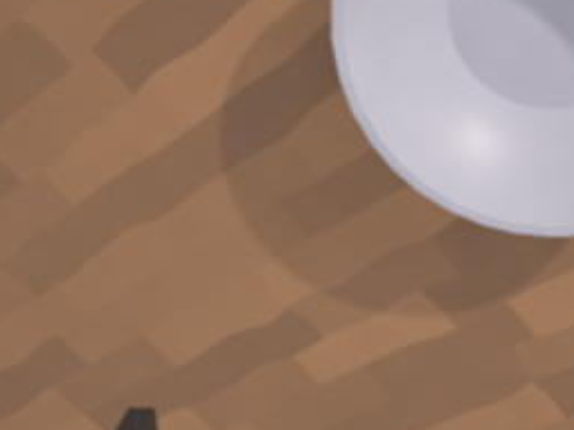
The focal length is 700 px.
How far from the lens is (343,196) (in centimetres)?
24.9

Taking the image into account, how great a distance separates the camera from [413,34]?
200 mm

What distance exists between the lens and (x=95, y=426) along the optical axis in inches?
14.07

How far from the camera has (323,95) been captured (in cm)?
23.1

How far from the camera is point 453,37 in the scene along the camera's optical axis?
203 millimetres

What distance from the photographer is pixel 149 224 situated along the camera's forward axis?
0.28 m

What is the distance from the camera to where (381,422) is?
305 mm

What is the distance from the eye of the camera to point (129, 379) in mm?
332

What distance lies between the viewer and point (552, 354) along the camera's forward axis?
0.854ft

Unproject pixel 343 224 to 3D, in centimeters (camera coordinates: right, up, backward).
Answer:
(2.1, -0.3, -25.5)
